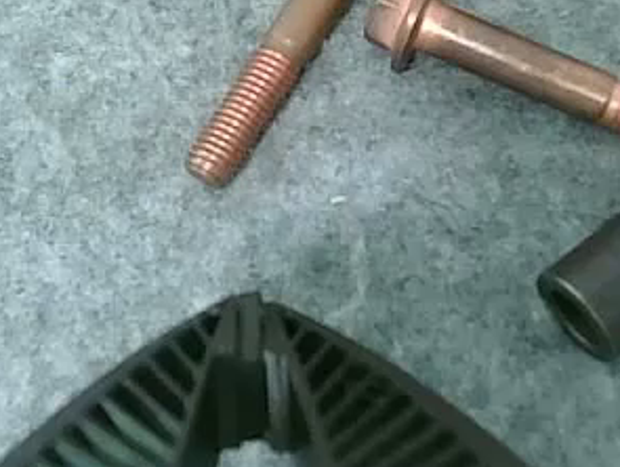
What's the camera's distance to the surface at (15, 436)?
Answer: roughly 16.5cm
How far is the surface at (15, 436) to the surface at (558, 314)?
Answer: roughly 9.4cm
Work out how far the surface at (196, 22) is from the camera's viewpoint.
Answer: roughly 18.8cm
